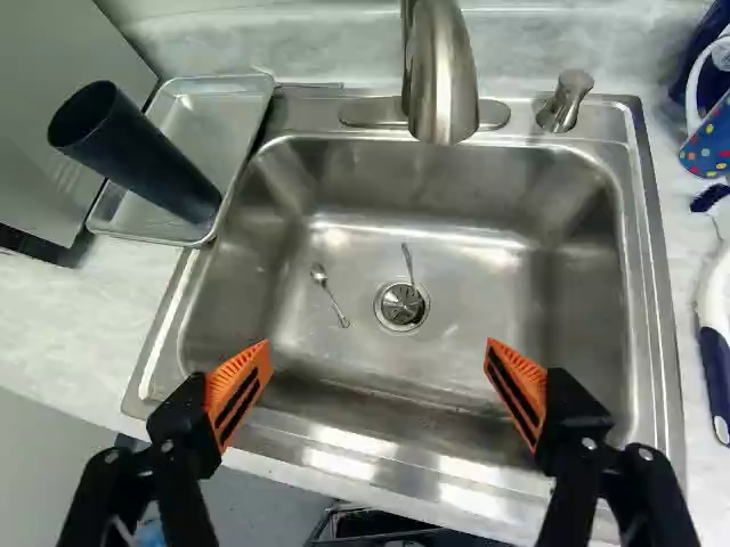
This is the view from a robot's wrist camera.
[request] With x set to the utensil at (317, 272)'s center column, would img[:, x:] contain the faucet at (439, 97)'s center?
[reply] yes
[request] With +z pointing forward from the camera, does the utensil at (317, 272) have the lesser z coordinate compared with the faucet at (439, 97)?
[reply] no
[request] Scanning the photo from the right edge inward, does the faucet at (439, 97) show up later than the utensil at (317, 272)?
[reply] no
